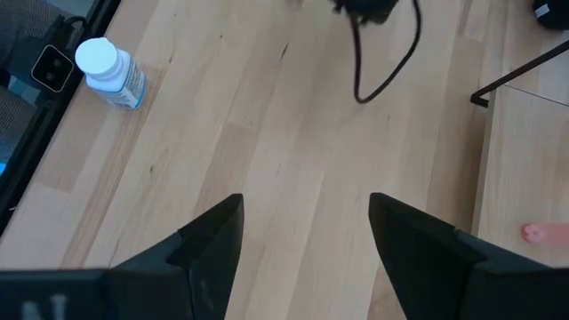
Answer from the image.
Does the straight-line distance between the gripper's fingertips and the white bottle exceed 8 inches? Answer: Yes.
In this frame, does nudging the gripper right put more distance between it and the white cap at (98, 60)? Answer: Yes.
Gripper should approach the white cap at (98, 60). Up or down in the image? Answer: Up.
